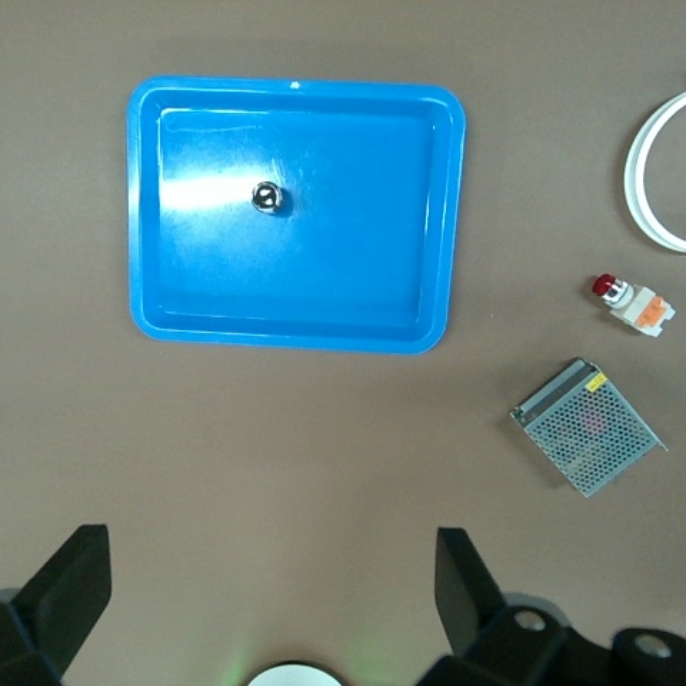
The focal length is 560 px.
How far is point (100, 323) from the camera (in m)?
0.620
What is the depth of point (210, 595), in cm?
68.5
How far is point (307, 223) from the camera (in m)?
0.588
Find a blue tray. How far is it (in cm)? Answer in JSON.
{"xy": [342, 267], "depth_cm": 59.6}
